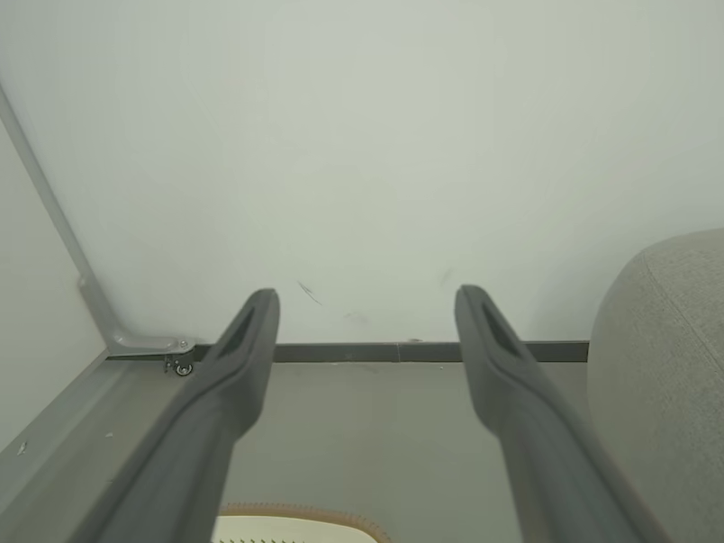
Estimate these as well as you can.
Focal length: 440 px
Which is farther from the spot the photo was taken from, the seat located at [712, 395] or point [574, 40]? Point [574, 40].
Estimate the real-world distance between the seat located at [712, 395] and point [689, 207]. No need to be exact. Around 45 cm.
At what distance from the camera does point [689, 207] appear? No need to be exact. Around 67 cm.
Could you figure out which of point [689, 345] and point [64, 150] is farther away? Point [64, 150].
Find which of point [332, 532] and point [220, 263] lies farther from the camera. Point [220, 263].
